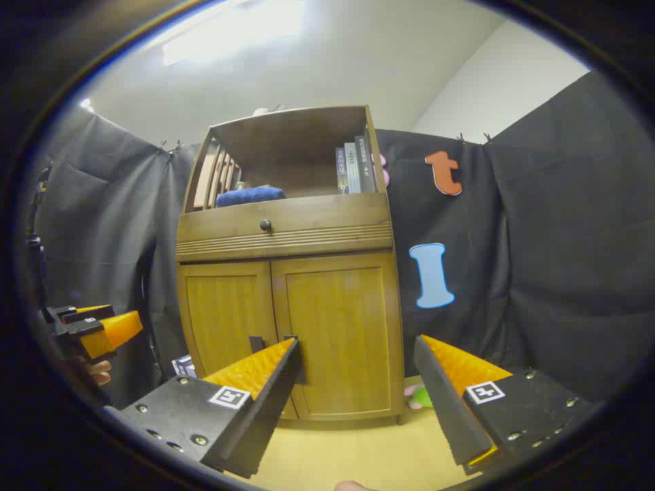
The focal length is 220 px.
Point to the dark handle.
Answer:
[301,376]

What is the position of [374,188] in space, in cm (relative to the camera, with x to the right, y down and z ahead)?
(13.0, -18.3, 58.6)

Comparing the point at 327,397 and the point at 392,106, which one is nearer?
the point at 327,397

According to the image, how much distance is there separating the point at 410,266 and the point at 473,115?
57.18 inches

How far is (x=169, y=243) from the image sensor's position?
0.791m

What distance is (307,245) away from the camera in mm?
485

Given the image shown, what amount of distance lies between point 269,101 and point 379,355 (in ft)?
8.105

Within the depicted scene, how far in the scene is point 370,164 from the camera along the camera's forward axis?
623mm

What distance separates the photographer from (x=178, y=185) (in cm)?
85.9

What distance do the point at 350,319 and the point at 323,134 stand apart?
77.1 centimetres

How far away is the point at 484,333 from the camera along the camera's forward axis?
769 millimetres

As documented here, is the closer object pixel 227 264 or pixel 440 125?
pixel 227 264

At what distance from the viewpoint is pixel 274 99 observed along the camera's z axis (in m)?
1.722

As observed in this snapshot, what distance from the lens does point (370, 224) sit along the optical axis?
1.600ft

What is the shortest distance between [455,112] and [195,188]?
1989 millimetres

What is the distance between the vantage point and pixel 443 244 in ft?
2.834

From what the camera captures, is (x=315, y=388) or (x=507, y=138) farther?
(x=507, y=138)

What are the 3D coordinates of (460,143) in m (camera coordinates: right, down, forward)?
(0.779, -0.719, 1.012)
